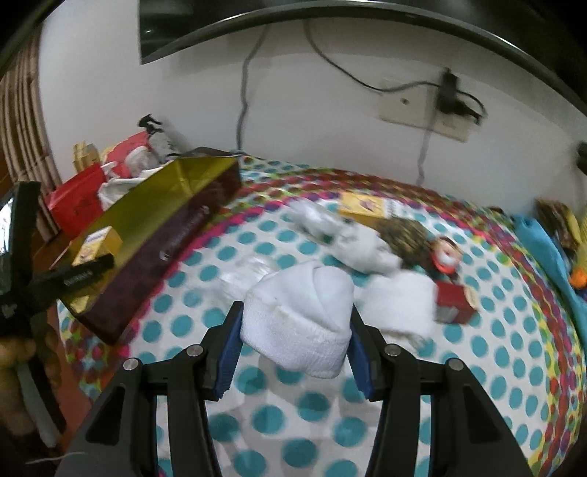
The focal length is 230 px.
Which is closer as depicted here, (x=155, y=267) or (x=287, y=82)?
(x=155, y=267)

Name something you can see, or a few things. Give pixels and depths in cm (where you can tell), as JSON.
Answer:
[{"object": "rolled white towel", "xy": [297, 315], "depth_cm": 8.9}, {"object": "dotted bedspread", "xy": [514, 367]}]

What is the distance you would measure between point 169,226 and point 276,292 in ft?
0.627

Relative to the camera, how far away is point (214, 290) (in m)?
0.222

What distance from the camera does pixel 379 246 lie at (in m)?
0.216

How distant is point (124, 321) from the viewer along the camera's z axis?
0.582 feet

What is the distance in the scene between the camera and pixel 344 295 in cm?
9.8

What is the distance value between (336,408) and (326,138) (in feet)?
1.425

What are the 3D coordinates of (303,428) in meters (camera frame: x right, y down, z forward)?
(0.008, 0.128, 0.124)

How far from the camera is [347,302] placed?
97mm

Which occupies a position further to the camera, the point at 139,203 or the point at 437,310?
the point at 139,203

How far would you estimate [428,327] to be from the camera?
0.137m

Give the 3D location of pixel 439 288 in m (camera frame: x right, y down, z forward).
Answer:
(0.135, 0.036, 0.175)

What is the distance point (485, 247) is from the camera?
0.249 meters

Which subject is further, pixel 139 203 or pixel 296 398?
pixel 139 203

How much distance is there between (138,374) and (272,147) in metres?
0.488

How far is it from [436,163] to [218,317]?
436mm

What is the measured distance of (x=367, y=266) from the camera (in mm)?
218
